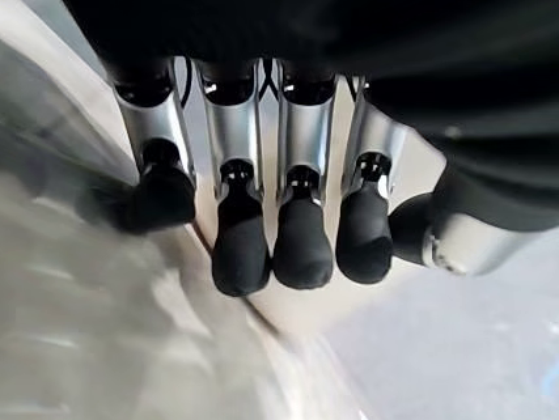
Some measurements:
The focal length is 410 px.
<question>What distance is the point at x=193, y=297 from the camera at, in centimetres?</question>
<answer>11.7 cm</answer>
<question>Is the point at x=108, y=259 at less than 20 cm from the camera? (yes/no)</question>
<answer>yes</answer>
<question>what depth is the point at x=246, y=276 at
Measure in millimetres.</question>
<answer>116 mm</answer>
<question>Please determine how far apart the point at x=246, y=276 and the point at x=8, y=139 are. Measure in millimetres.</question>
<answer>65 mm</answer>
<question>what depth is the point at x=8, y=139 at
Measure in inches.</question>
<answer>3.4 in</answer>
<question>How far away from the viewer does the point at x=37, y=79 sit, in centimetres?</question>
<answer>10.9 cm</answer>
